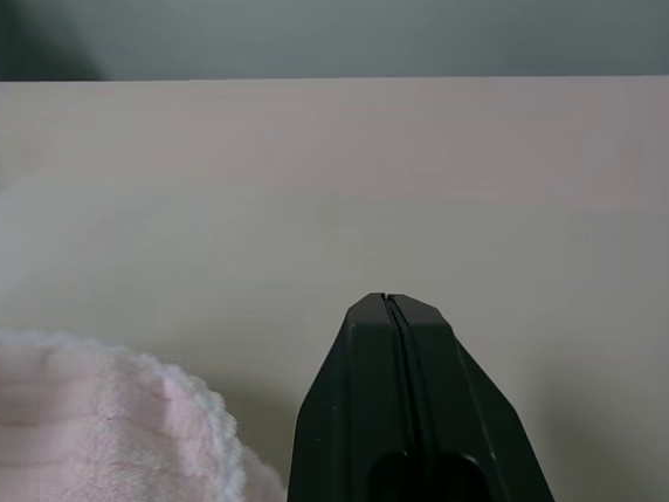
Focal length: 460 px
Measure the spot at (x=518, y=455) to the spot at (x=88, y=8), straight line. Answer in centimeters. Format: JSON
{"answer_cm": 102.4}
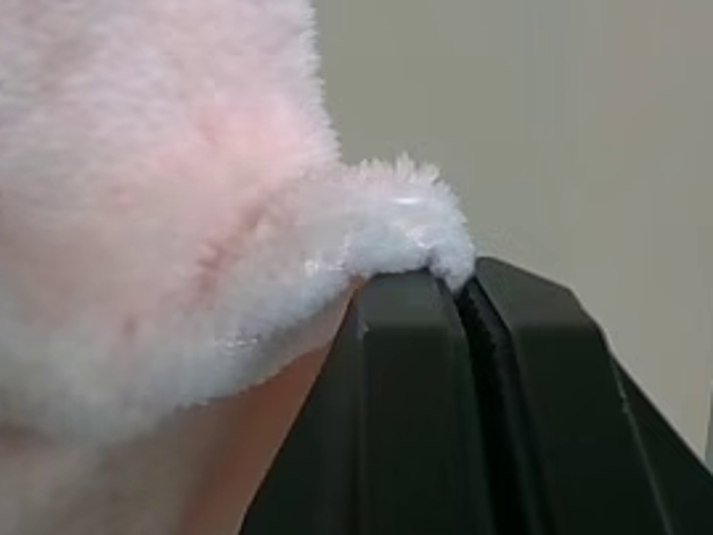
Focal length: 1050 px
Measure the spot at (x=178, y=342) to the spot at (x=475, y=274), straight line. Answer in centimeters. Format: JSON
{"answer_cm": 2.6}
